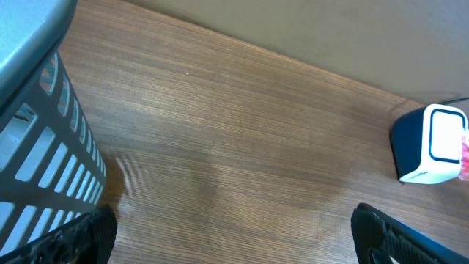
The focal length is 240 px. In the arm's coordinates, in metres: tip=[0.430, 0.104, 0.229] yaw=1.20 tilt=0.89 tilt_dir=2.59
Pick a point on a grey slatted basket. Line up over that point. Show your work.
Grey slatted basket: at (53, 168)
Where the gripper would land: (193, 230)
Error right in the image ~ -0.098 m
Error up in the image ~ 0.028 m
Image right, in the arm's axes = (cos(yaw), sin(yaw)) = (cos(1.20), sin(1.20)) = (0.362, 0.932)
Image up, in the arm's axes = (-sin(yaw), cos(yaw)) = (-0.932, 0.362)
Move = error right * image right + error up * image up = -0.098 * (0.362, 0.932) + 0.028 * (-0.932, 0.362) = (-0.062, -0.081) m
Goal = tip + move = (0.430, 0.104) + (-0.062, -0.081) = (0.368, 0.023) m
Length of the move = sqrt((-0.062)**2 + (-0.081)**2) = 0.102 m
Lined up before moving (within 0.02 m)? 0.102 >= 0.02, so no
